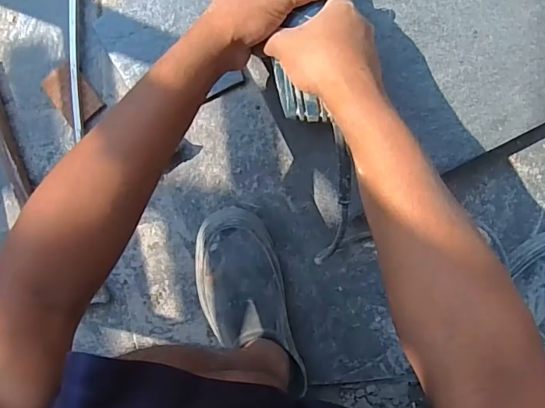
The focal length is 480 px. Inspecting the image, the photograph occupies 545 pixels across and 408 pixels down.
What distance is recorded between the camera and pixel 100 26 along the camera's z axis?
53.6cm

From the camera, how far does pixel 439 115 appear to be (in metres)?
0.476

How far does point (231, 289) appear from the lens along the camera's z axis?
1.798 feet

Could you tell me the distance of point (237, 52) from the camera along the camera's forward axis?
1.225ft

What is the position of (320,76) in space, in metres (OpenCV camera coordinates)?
(0.034, -0.092, 0.338)

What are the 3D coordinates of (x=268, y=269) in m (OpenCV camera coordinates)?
(-0.004, 0.075, 0.549)

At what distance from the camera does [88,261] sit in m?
0.308

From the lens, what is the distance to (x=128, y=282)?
60.4 cm

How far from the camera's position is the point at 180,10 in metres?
0.523

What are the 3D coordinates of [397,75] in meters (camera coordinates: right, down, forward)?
(0.126, -0.132, 0.467)

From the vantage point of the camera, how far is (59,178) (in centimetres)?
30.3

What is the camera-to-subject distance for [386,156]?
0.315 m
